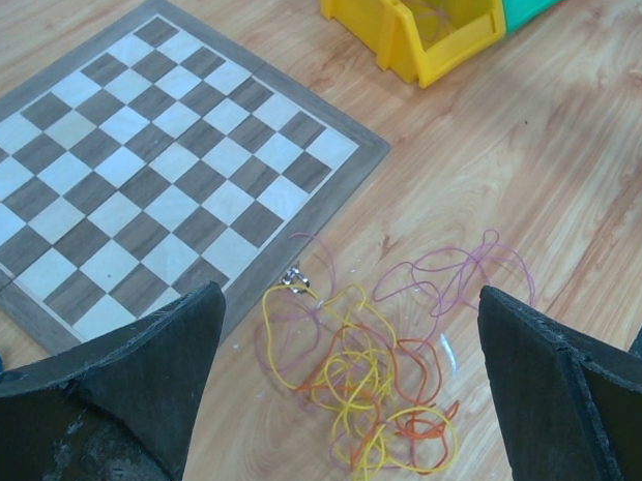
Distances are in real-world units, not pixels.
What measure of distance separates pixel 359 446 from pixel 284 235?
16.2 cm

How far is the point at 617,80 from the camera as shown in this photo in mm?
460

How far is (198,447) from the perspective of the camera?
308 mm

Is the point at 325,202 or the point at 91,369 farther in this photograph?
the point at 325,202

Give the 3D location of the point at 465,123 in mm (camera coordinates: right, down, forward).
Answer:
(141, -114, 429)

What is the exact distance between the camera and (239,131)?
0.39 m

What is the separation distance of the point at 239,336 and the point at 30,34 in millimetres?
374

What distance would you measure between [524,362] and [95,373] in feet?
0.30

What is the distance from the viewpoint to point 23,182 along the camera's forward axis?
0.36 m

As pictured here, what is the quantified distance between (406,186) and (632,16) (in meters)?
0.38

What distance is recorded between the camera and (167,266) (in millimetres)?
335

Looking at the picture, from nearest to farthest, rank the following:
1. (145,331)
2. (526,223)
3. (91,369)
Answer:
(91,369) < (145,331) < (526,223)

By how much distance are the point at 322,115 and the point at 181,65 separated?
13.8 centimetres

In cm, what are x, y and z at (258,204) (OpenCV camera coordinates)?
(-4.9, -2.9, 35.9)

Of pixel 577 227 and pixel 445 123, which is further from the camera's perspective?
pixel 445 123

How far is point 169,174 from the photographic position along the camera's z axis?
367 mm

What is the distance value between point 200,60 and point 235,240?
0.19 metres

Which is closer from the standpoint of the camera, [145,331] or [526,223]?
[145,331]

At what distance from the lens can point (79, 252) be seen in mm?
338

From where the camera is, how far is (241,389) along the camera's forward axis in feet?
1.06

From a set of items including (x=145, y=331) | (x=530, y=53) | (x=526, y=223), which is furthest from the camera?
(x=530, y=53)

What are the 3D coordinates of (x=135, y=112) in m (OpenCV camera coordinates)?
(-0.158, -0.109, 0.392)

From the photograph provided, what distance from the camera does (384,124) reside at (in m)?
0.42
